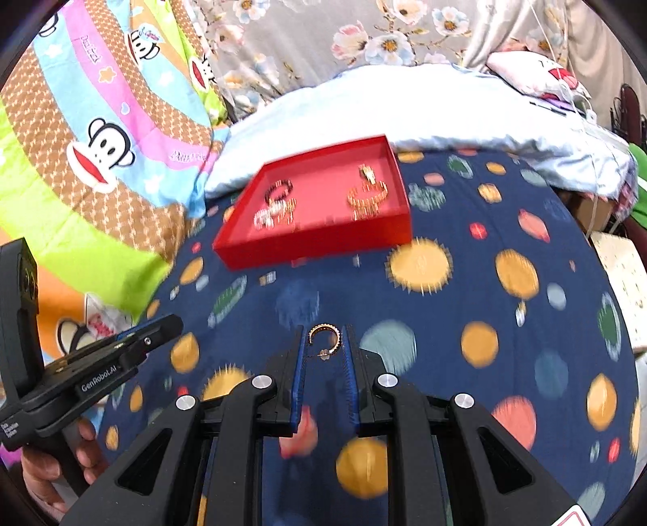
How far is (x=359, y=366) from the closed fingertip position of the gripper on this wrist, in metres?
0.042

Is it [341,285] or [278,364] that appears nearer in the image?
[278,364]

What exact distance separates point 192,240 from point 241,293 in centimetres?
23.7

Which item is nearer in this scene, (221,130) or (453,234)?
(453,234)

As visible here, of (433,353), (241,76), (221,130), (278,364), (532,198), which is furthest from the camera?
(241,76)

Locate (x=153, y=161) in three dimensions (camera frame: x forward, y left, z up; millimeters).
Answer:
(502, 456, 293)

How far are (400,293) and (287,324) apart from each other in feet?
0.380

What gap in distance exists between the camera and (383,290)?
23.9 centimetres

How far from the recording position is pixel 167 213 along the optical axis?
0.462 meters

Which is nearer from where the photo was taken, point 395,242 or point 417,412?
point 417,412

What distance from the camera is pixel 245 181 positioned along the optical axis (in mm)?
482

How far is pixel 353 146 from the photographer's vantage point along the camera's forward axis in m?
0.402

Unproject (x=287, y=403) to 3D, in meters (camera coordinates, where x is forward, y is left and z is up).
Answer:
(0.073, 0.012, -0.043)

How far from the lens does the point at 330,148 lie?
0.410 metres

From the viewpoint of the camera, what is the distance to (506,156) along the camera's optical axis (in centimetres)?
33.5

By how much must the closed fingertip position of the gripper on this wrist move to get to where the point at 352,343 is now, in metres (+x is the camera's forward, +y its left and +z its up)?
(-0.025, -0.011, 0.006)

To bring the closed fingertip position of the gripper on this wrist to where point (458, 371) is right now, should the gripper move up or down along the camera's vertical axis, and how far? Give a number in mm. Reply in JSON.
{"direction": "down", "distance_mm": 42}

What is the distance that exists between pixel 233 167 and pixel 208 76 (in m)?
0.684

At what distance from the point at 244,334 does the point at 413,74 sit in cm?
110.2

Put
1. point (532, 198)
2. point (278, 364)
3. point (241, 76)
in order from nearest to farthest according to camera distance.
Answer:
1. point (278, 364)
2. point (532, 198)
3. point (241, 76)

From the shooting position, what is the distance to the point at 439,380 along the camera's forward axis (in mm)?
169

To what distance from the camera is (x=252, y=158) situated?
51.4cm

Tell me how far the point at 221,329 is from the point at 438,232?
274mm

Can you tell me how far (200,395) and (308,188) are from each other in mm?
351

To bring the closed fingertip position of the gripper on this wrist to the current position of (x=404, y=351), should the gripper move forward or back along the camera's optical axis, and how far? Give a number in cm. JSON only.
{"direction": "forward", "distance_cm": 6.5}

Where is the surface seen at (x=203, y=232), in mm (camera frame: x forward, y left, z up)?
(446, 237, 77)

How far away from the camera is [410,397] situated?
0.229 feet
